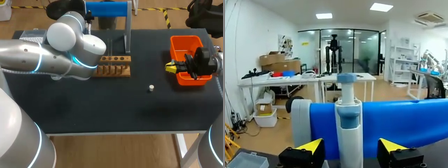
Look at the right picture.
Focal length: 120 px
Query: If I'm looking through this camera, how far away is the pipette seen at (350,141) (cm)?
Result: Approximately 9.3 cm.
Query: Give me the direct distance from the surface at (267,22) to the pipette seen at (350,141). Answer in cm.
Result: Roughly 388.4 cm in a straight line.
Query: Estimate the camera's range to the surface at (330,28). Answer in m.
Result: 5.246 m.
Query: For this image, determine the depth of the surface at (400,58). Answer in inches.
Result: Its depth is about 156.3 in.
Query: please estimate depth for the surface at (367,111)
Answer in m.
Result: The surface at (367,111) sits about 0.126 m away.
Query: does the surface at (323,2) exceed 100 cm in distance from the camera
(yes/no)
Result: yes
